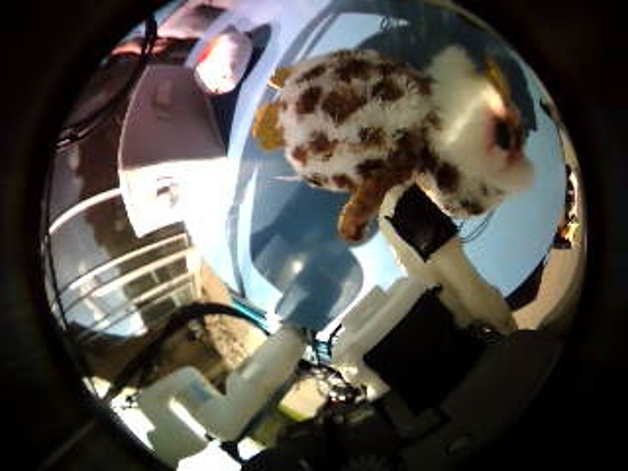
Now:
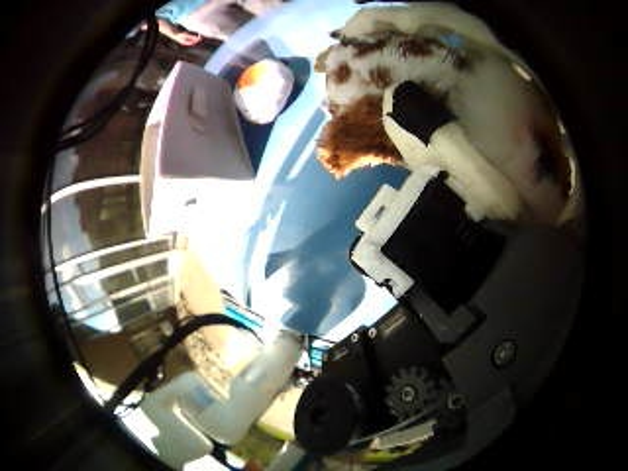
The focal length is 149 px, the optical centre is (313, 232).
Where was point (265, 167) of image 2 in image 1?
[235, 138]
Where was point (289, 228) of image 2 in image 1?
[266, 198]
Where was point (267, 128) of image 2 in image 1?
[233, 98]
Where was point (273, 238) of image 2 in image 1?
[252, 213]
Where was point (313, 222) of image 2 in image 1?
[288, 188]
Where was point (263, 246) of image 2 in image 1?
[244, 225]
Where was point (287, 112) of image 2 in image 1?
[251, 77]
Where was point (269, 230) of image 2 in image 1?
[247, 205]
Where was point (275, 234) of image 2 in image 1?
[253, 208]
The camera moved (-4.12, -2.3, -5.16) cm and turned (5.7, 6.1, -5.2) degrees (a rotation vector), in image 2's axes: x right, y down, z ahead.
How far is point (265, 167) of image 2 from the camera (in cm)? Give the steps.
Same point in image 1: (235, 138)
Lens distortion: too large to triangulate
Depth by eye ≈ 23.5 cm
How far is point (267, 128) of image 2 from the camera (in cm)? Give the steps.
Same point in image 1: (233, 98)
Lens distortion: too large to triangulate
Depth by eye ≈ 21.9 cm
